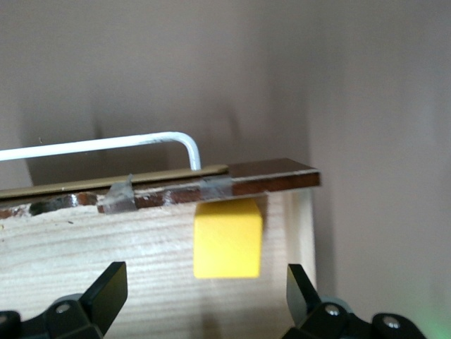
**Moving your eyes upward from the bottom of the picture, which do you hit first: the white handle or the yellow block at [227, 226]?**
the yellow block

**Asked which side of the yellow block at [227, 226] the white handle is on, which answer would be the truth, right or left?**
left

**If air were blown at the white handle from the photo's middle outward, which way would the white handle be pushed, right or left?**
left

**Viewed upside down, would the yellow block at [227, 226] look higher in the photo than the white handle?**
yes

